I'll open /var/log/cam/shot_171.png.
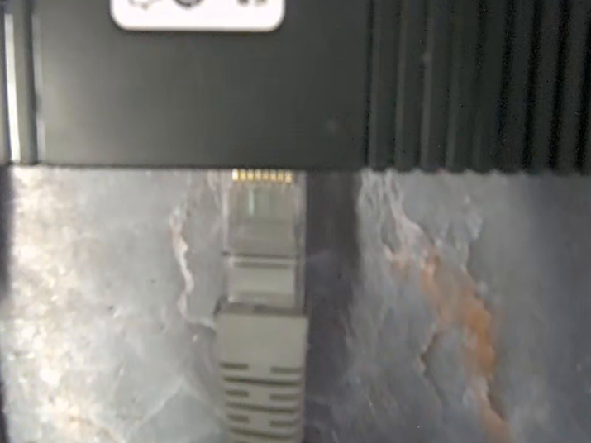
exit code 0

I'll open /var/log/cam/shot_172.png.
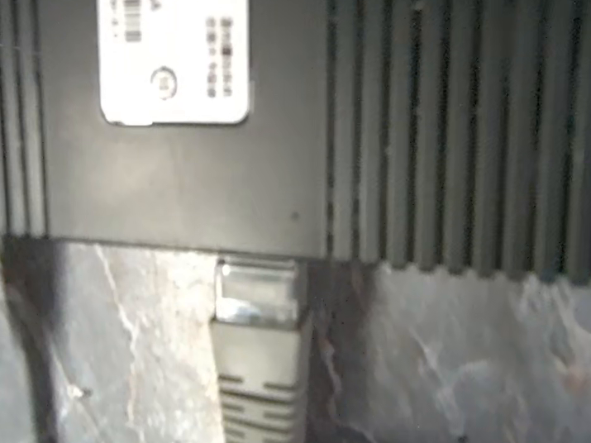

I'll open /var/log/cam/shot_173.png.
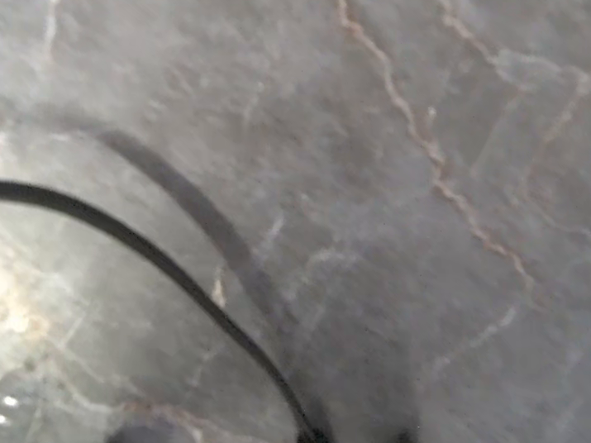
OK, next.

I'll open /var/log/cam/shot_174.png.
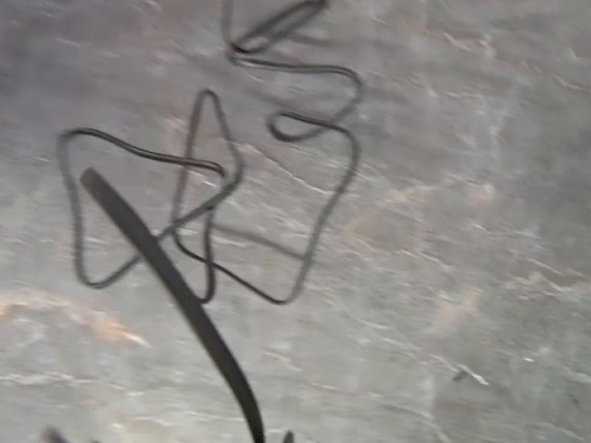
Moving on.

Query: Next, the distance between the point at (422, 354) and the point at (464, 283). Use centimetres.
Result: It comes to 3.1 cm.
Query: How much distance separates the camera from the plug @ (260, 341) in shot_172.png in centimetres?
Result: That's 8.1 cm.
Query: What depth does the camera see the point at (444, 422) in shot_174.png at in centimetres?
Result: I'd estimate 22.4 cm.
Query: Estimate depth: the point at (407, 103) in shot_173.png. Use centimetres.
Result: It's about 7.7 cm away.
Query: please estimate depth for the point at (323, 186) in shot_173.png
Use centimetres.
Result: I'd say 8.1 cm.
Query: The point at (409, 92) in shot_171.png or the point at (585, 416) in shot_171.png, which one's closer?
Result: The point at (409, 92) in shot_171.png is in front.
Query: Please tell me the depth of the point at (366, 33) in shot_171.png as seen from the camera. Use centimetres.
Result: Depth: 6.2 cm.
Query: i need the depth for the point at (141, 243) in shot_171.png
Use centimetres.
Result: Approximately 9.4 cm.
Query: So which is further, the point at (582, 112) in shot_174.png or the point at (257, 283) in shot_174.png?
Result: Looks like the point at (257, 283) in shot_174.png.
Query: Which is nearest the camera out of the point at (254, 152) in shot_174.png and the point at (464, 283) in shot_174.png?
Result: Going with the point at (464, 283) in shot_174.png.
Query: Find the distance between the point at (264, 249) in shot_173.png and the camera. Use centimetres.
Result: Roughly 8.4 cm.
